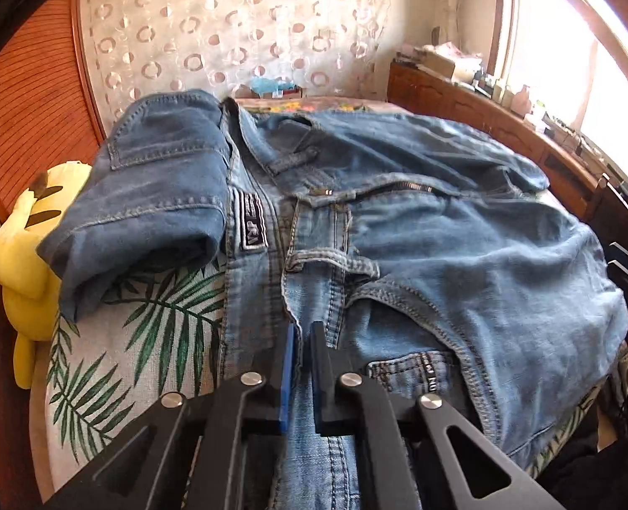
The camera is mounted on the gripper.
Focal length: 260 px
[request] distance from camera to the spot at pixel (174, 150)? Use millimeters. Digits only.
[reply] 175
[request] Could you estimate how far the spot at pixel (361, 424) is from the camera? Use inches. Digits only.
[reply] 2.3
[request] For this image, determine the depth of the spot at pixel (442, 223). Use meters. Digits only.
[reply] 0.196
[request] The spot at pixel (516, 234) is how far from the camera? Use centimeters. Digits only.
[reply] 20.4
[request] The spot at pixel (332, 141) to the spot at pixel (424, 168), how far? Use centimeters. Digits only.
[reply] 9.8
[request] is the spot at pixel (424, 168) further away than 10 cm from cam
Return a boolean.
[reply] True
